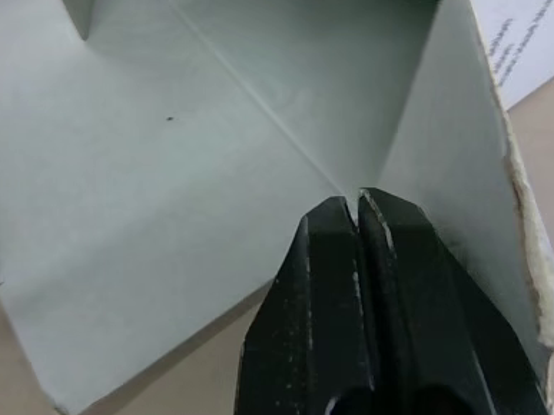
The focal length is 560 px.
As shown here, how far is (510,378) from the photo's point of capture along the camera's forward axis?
0.06 meters

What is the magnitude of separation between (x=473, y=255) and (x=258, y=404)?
3.7 centimetres

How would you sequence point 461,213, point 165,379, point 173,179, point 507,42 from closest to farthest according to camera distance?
point 461,213
point 507,42
point 165,379
point 173,179

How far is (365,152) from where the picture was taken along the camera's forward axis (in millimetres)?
151

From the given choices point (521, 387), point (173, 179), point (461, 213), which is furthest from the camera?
point (173, 179)

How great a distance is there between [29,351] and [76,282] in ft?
0.06

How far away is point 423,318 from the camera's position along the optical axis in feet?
0.21

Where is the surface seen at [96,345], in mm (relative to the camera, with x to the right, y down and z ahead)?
(-41, 31, 132)

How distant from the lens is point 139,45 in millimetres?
171

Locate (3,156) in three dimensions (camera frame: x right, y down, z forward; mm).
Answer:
(-74, -14, 154)

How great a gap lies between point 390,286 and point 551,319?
0.061 ft

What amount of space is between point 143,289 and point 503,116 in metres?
0.10

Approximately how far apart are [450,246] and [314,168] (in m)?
0.07

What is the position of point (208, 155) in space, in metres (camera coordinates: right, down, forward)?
(-0.019, -0.014, 0.153)

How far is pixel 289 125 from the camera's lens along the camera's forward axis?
156 mm

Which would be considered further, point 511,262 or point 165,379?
point 165,379

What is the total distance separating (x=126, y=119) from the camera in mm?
159

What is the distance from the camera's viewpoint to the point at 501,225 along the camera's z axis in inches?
2.71

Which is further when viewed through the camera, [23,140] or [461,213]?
[23,140]

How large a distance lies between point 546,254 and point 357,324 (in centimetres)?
2.3

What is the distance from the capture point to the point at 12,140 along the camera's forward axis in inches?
6.16

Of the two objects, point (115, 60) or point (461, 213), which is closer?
point (461, 213)

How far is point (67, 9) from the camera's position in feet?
0.53
